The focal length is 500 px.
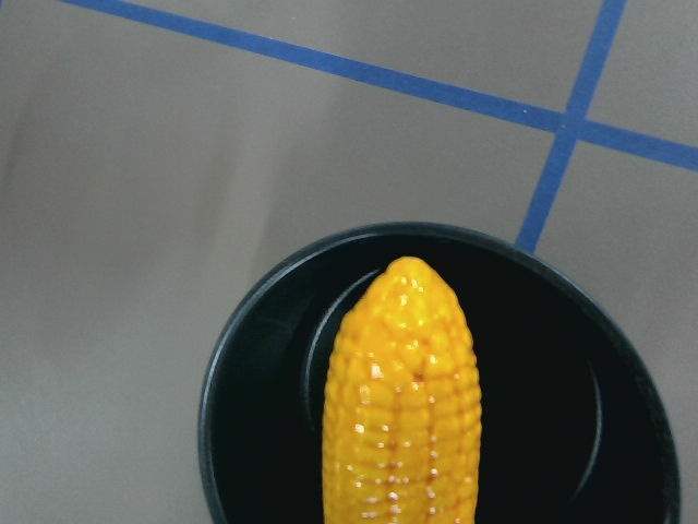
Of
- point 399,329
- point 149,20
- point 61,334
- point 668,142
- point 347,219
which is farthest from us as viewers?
point 61,334

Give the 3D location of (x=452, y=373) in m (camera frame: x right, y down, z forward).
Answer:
(0.035, 0.038, 0.170)

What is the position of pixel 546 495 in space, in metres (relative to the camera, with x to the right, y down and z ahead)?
(0.092, 0.110, 0.235)

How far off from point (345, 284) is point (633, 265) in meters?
0.14

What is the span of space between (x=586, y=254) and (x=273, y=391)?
0.538ft

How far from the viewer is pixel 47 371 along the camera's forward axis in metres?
0.34

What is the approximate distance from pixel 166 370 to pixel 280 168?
0.14 meters

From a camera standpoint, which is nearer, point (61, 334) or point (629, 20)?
point (629, 20)

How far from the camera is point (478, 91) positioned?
25.6cm

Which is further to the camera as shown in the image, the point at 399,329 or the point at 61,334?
the point at 61,334

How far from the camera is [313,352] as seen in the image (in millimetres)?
256

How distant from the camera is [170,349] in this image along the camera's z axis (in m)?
0.31

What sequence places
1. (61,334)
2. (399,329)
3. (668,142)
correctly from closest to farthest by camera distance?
(399,329) → (668,142) → (61,334)

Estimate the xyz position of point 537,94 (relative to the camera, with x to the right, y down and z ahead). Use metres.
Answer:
(0.092, -0.081, 0.247)

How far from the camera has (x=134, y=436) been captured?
12.62 inches

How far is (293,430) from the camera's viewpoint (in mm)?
248

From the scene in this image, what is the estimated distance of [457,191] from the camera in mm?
259

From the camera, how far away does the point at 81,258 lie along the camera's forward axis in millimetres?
335

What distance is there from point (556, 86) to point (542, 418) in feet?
0.52

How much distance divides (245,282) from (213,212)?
47 millimetres

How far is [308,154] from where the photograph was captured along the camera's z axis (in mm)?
285

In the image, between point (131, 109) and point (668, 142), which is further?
point (131, 109)

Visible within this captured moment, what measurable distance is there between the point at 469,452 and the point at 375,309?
2.33 inches
